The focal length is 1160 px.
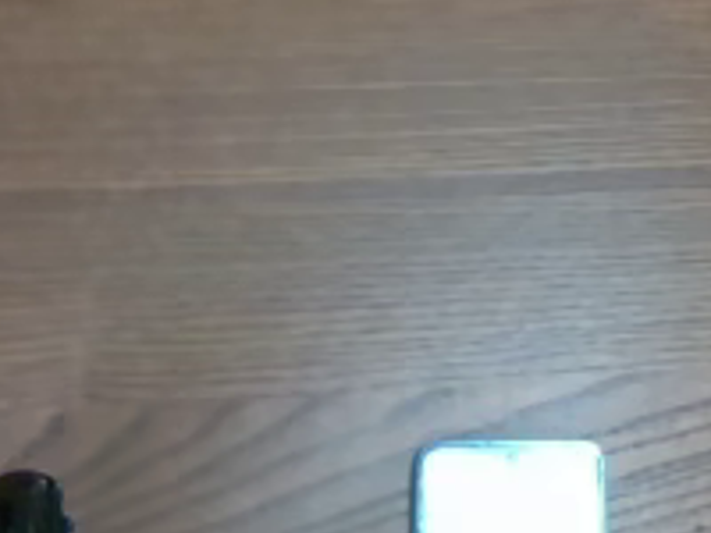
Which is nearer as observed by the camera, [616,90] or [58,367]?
[58,367]

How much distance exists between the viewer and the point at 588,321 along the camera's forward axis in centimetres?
50.2

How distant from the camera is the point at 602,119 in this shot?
1.725 feet

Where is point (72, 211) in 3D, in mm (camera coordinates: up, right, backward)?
(24, -110, -507)

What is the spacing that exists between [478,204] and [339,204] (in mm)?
59

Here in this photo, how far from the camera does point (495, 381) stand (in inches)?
19.45

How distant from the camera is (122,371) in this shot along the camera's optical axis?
0.49m

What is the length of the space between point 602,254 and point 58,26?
0.25m

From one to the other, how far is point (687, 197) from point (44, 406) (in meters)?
0.28

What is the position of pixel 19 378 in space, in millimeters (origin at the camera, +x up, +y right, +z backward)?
(-40, -123, -490)

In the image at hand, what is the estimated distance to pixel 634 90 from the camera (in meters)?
0.53

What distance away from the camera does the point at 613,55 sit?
535mm

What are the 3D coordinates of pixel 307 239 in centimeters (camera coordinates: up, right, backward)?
(1.2, -1.8, -50.7)

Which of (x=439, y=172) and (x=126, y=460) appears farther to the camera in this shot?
(x=439, y=172)

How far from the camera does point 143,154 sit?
514 millimetres

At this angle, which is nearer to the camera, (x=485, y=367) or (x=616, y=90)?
(x=485, y=367)

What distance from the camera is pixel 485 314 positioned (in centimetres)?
50.2

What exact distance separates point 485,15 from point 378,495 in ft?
0.72

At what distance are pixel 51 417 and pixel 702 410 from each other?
26.0cm

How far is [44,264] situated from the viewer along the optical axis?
501 millimetres

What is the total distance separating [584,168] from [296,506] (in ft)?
0.61
